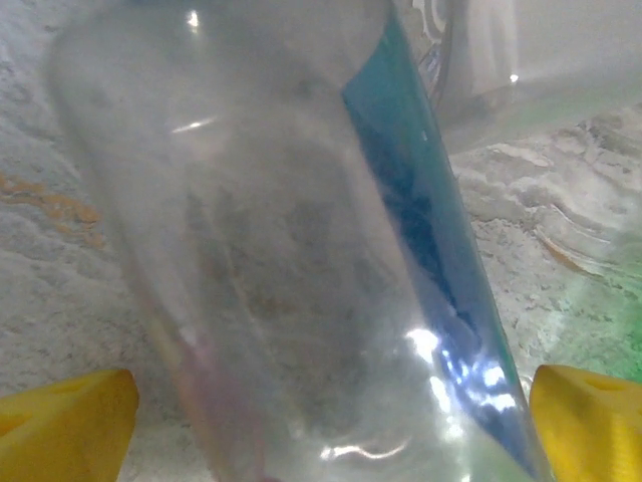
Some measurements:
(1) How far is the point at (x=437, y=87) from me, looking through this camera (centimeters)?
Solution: 10.9 cm.
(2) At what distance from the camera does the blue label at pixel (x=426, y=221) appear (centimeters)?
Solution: 10.6 cm.
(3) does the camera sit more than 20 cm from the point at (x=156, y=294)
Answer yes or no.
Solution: No.
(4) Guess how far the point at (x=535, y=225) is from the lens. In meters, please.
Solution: 0.115 m.
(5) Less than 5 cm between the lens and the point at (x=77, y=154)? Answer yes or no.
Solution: No.
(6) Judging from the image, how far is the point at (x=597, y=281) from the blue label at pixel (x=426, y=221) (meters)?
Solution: 0.060 m.
